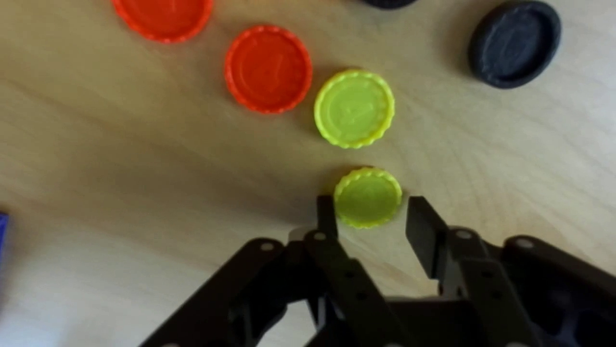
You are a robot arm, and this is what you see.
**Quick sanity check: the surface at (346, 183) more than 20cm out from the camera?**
no

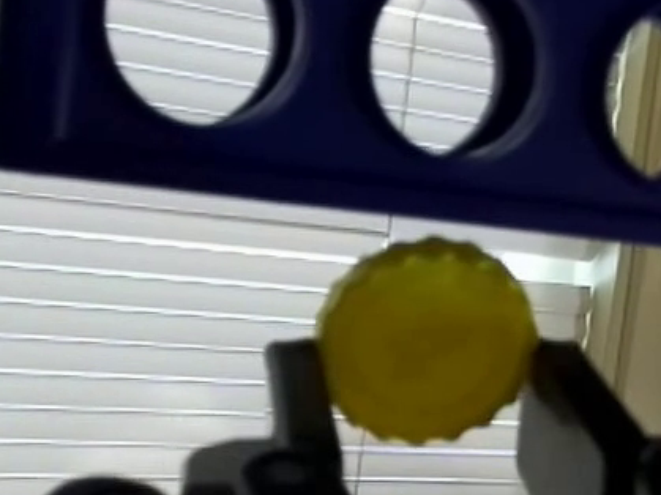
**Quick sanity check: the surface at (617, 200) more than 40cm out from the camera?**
no

